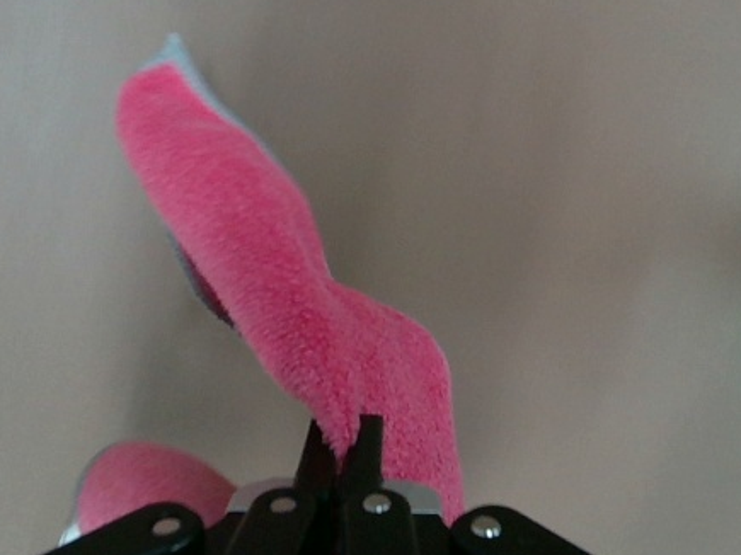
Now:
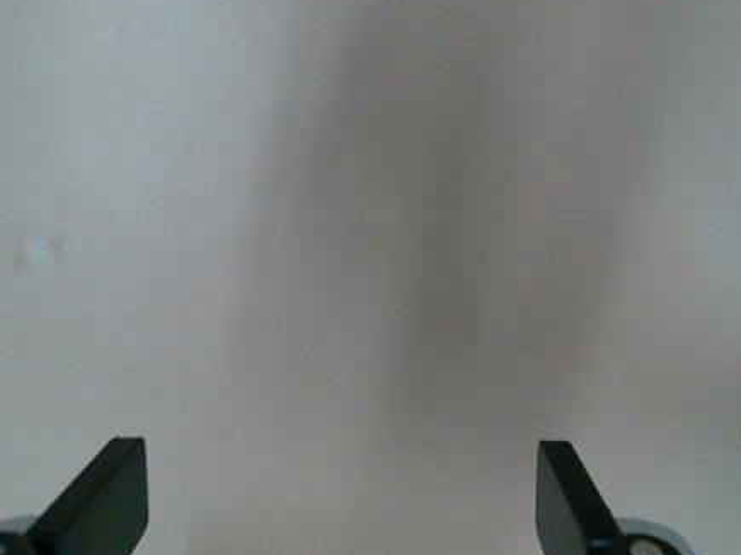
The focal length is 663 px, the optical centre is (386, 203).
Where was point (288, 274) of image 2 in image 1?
[275, 0]
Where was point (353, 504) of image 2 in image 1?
hidden
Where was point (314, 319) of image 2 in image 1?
[309, 68]
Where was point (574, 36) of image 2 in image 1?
out of view
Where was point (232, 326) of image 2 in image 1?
[198, 69]
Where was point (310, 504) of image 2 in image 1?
hidden
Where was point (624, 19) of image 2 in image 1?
out of view
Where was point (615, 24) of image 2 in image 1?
out of view
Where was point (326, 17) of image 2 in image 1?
out of view
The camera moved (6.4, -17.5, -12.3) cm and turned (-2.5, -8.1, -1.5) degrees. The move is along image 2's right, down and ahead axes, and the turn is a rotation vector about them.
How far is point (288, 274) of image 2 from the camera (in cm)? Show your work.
In image 1: (275, 0)
Lens distortion: small
Without the rotation = (275, 0) rotated by (2.5, 8.1, 1.5) degrees = (375, -31)
Disparity in y = -31 - 274 = -305 px
Pixels from centre = -31 - 203 = -234 px
Depth = (focal length · move down - pixels from centre · move ahead) / disparity = (663 · (-17.5) - (-234) · (-12.3)) / (-305) = (-11602.5 - 2878.2) / (-305) = -14480.7 / (-305) = 47.5 cm
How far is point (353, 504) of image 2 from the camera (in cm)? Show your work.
In image 1: hidden, so can't triangulate
Estimated depth ≈ 52.2 cm
